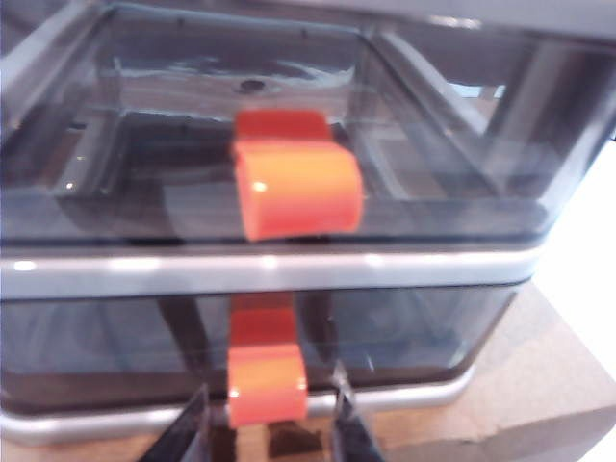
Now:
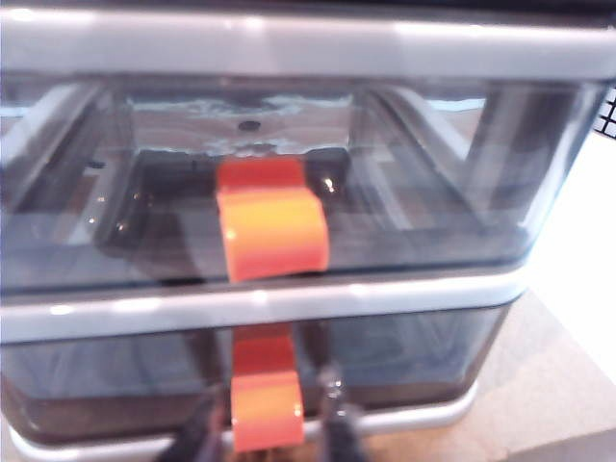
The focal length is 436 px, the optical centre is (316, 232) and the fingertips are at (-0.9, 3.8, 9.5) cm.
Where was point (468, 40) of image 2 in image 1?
out of view
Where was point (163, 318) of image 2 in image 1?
[161, 280]
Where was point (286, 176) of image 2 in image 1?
[310, 128]
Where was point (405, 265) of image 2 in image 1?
[417, 235]
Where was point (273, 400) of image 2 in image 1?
[275, 374]
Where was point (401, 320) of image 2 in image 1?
[399, 296]
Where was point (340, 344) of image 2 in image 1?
[339, 318]
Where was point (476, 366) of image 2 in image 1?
[479, 344]
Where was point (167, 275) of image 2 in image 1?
[168, 234]
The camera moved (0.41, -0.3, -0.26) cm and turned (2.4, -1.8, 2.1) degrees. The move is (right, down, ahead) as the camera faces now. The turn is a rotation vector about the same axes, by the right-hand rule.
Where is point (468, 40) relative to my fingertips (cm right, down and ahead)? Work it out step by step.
Match in image 1: out of view, so can't triangulate
Depth by eye ≈ 7.6 cm
Right of the camera = (x - centre x) × depth / focal length = (468 - 316) × 7.6 / 436 = 2.6 cm
Down from the camera = (y - centre y) × depth / focal length = (40 - 232) × 7.6 / 436 = -3.3 cm
From the fingertips = (right, down, depth) - fingertips = (2.6, -3.3, 7.6) - (-0.9, 3.8, 9.5) = (3.5, -7.1, -1.9) cm
Would closing now pinch that exact spot? no
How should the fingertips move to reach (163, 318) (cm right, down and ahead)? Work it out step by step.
Match in image 1: (161, 280)
Lens distortion: small
With the camera's turn undone = (161, 280) rotated by (-2.4, 1.8, -2.1) degrees = (178, 303)
Disparity in x = 178 - 163 = 15 px
Pixels from centre = 178 - 316 = -138 px
Depth = (focal length × move right - pixels from centre × move ahead) / disparity = (436 × 0.41 - (-138) × (-0.26)) / 15 = (178.76 - 35.88) / 15 = 142.88 / 15 = 9.5 cm
Right of the camera = (x - centre x) × depth / focal length = (163 - 316) × 9.5 / 436 = -3.3 cm
Down from the camera = (y - centre y) × depth / focal length = (318 - 232) × 9.5 / 436 = 1.9 cm
From the fingertips = (right, down, depth) - fingertips = (-3.3, 1.9, 9.5) - (-0.9, 3.8, 9.5) = (-2.4, -1.9, 0.0) cm
Would closing now pinch that exact spot? maybe
